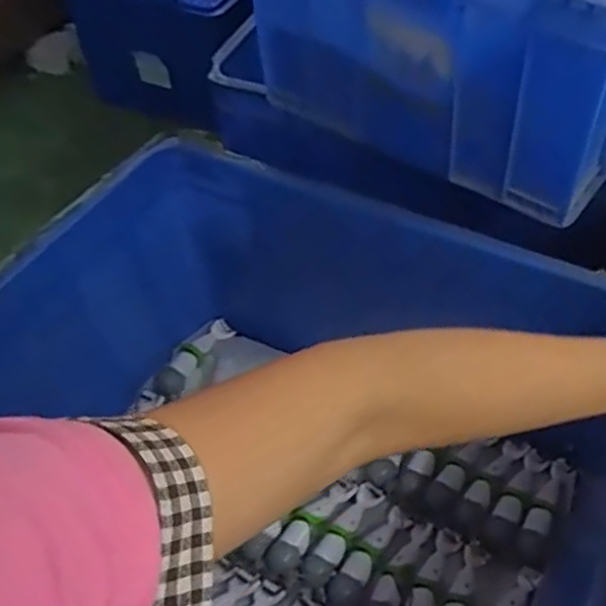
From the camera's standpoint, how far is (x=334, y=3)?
711 mm

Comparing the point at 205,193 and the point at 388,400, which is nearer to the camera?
the point at 388,400

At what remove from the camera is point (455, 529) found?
759 millimetres

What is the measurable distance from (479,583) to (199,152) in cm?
57.1

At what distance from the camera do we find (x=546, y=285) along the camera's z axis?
2.065 ft

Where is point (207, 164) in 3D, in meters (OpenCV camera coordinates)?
(-0.100, -0.151, 0.785)

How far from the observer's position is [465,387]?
0.348 m

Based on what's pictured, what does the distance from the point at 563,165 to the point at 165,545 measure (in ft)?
1.753

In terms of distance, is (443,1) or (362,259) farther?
(362,259)

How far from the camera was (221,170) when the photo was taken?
2.592ft

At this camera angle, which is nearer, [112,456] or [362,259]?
[112,456]

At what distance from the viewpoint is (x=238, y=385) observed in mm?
318

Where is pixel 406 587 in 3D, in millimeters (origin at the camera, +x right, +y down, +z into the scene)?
(116, 313, 716)

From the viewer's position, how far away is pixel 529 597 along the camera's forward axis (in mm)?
691

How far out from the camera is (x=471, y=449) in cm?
83.5

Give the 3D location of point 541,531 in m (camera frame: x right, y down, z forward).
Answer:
(0.277, 0.265, 0.737)

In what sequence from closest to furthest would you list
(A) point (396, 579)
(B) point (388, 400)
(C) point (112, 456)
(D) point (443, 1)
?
(C) point (112, 456)
(B) point (388, 400)
(D) point (443, 1)
(A) point (396, 579)

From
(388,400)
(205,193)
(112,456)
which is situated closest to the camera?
(112,456)

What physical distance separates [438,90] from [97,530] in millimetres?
576

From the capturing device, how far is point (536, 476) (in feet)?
2.599

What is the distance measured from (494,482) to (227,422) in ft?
1.903

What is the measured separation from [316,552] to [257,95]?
570mm

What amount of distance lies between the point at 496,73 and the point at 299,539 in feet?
1.754
